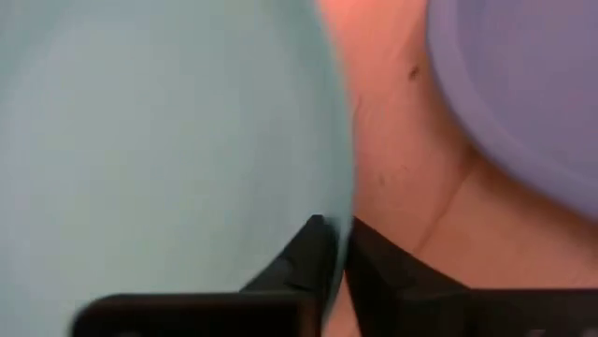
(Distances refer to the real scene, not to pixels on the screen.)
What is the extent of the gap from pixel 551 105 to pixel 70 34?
0.710ft

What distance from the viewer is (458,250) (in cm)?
11.5

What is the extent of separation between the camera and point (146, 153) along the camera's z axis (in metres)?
0.143

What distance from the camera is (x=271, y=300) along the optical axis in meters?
0.035

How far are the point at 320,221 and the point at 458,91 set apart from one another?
0.202ft

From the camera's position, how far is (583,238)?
10.5 cm

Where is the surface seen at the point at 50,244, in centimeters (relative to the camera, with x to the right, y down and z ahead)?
(-12.6, 3.7, 15.0)

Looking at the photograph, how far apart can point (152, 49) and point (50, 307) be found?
0.134m

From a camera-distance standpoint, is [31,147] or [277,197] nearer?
[277,197]

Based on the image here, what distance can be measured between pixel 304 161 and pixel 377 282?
0.211 ft

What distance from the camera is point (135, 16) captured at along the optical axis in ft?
0.475

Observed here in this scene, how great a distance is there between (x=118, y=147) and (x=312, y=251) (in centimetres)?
12.1

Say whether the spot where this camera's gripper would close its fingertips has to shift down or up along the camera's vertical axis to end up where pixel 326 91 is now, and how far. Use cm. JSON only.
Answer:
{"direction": "up", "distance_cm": 5.1}

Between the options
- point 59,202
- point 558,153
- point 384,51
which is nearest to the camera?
point 558,153

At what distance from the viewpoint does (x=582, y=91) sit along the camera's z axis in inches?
4.19

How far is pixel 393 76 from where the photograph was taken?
12.8 cm

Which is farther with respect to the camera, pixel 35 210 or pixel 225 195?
pixel 35 210

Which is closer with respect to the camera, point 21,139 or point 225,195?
point 225,195

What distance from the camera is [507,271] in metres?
0.110

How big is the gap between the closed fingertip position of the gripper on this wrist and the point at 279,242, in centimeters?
2.6

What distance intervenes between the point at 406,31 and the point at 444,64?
1.46 inches

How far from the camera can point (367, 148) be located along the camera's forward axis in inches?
5.02

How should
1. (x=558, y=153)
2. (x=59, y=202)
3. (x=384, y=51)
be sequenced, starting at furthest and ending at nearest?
(x=59, y=202) > (x=384, y=51) > (x=558, y=153)

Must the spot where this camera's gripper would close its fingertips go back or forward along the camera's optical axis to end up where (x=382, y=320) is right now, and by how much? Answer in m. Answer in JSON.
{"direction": "back", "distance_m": 0.045}

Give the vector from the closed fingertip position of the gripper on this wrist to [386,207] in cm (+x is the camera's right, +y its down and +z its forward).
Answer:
(2.4, -0.5, 1.4)

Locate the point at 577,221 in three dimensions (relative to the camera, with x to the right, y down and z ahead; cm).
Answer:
(9.8, 1.8, 10.6)

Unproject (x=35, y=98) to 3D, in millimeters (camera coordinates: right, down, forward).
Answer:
(-138, -38, 155)
